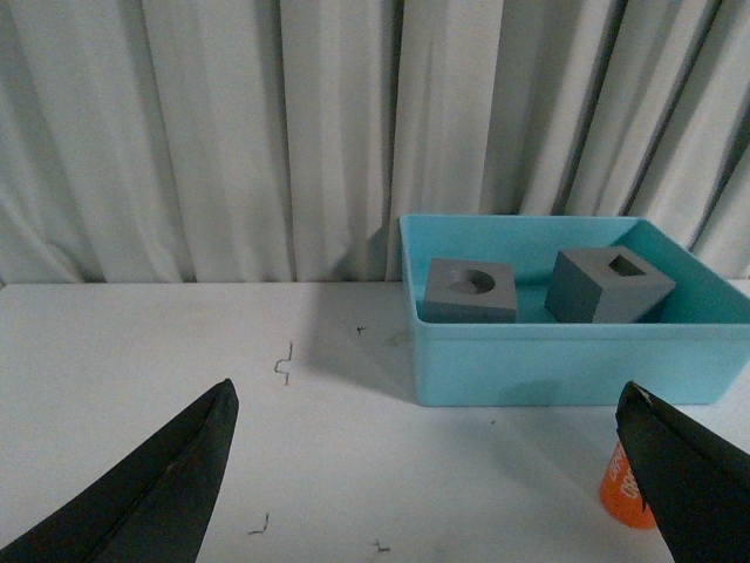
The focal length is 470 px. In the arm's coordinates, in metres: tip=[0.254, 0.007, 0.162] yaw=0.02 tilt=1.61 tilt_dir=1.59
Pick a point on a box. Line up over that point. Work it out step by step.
Box: at (550, 363)
Where the gripper would land: below the picture
Gap right in the picture: about 0.153 m
Gap up in the picture: about 0.251 m
Picture right, in the arm's axes = (cos(yaw), sin(yaw)) = (cos(0.02), sin(0.02)) = (1.000, 0.020)
Picture up, in the arm's axes = (-sin(yaw), cos(yaw)) = (-0.020, 1.000)
Move = gap right * picture right + gap up * picture up = 0.153 * (1.000, 0.020) + 0.251 * (-0.020, 1.000) = (0.148, 0.254) m
Target = tip + move = (0.254, 0.007) + (0.148, 0.254) = (0.402, 0.261) m
Length of the move = sqrt(0.148^2 + 0.254^2) = 0.294 m
Already lined up (within 0.02 m)? 0.294 >= 0.02, so no
